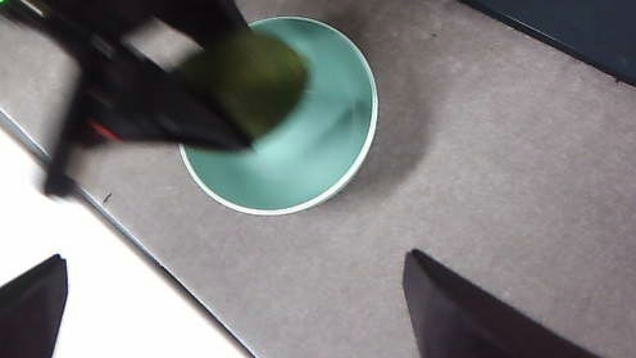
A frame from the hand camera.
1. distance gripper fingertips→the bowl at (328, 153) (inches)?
Roughly 10.1 inches.
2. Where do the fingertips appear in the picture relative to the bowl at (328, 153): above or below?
The fingertips appear below the bowl at (328, 153) in the picture.
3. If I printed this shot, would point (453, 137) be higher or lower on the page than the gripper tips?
In the shot, point (453, 137) appears higher than the gripper tips.
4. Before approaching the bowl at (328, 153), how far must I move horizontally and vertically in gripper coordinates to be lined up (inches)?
It's 2.4 inches right and 3.0 inches down in the gripper's frame.
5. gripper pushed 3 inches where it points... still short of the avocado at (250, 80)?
Yes.
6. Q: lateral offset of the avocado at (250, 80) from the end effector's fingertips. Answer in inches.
Roughly 0.2 inches right.
